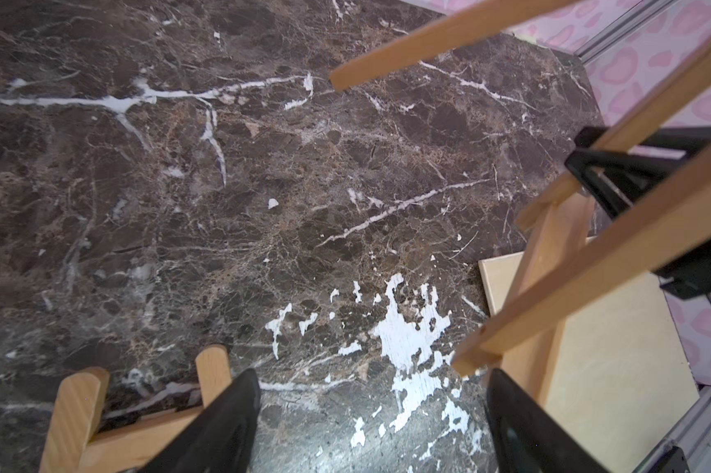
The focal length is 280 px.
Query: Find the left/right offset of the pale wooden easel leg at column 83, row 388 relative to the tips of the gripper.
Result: 168 mm to the left to line up with the pale wooden easel leg at column 83, row 388.
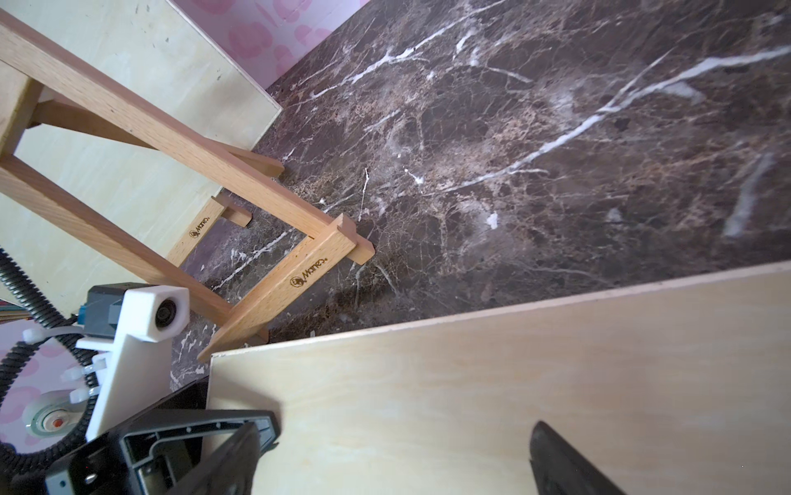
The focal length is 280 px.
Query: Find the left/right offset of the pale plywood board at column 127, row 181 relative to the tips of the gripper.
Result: 319 mm to the left to line up with the pale plywood board at column 127, row 181.
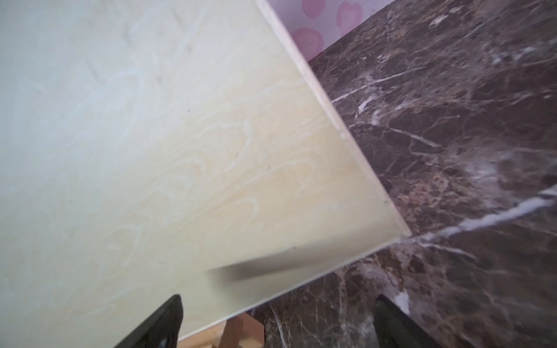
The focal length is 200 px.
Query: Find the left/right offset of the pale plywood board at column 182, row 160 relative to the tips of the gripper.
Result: 42 mm to the left to line up with the pale plywood board at column 182, row 160.
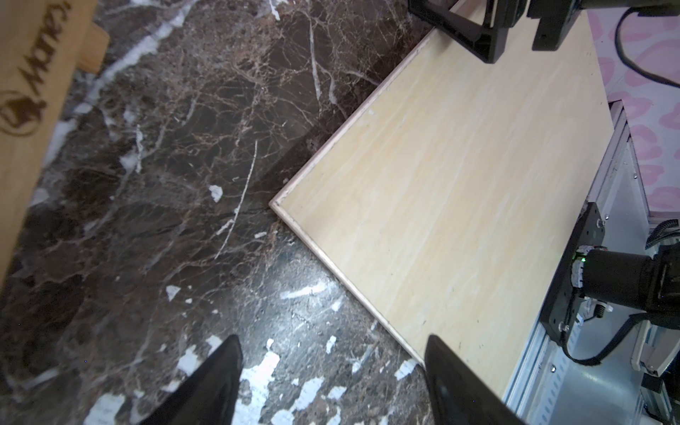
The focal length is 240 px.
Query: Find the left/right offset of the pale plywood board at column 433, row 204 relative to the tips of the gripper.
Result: 85 mm to the right to line up with the pale plywood board at column 433, row 204.
